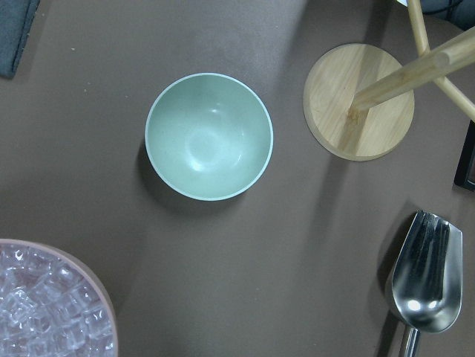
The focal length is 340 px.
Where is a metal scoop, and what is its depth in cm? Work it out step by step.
Pixel: (424, 280)
Edges: (423, 211), (423, 331)
Size in pixels = 331 - 211 = 120 px
Physical size: about 14.4 cm
Depth = focal length * physical size / size in pixels = 340 * 14.4 / 120 = 40.8 cm
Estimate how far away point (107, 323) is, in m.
0.311
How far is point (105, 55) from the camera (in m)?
0.400
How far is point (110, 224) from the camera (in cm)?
39.4
